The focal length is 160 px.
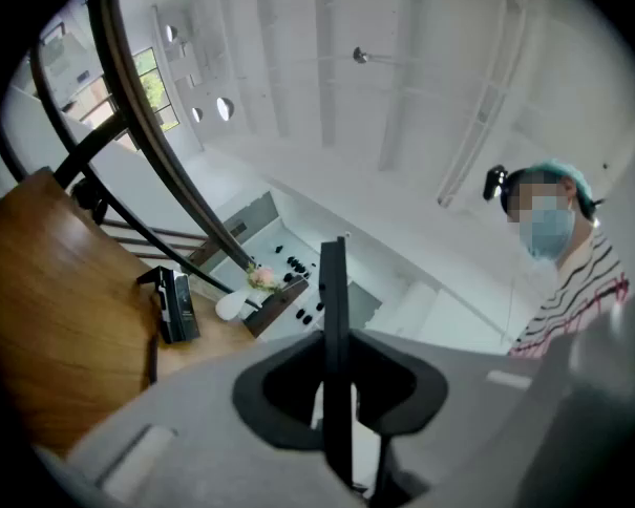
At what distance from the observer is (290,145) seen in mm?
3621

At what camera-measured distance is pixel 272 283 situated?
0.76 m

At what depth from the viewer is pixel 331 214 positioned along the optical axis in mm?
2332

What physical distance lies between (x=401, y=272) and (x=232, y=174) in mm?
4928

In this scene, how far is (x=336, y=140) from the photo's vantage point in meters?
3.11

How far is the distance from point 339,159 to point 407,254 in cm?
248.3

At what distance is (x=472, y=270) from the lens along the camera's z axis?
1518mm

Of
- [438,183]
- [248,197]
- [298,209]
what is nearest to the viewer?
[438,183]

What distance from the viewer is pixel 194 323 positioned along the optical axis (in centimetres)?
41.4

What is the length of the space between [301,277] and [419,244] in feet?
5.06

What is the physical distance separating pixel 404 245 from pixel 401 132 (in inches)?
80.07

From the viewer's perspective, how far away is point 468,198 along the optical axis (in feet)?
5.70

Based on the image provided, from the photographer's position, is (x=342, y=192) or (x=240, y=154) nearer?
(x=342, y=192)

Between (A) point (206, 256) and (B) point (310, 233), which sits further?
(B) point (310, 233)

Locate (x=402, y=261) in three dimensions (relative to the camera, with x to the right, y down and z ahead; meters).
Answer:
(1.060, 0.099, 1.822)

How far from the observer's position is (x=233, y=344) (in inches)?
23.64

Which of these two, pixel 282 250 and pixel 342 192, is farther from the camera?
pixel 282 250

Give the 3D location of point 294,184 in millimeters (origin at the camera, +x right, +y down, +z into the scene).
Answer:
(-426, -1253, 2720)

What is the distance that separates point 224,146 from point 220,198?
2488mm

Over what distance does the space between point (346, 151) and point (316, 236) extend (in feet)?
7.49

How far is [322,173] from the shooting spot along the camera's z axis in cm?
280.0

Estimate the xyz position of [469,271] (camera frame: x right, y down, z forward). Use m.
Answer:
(1.940, 0.225, 1.521)

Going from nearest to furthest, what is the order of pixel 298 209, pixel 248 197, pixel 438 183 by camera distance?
pixel 438 183 → pixel 248 197 → pixel 298 209
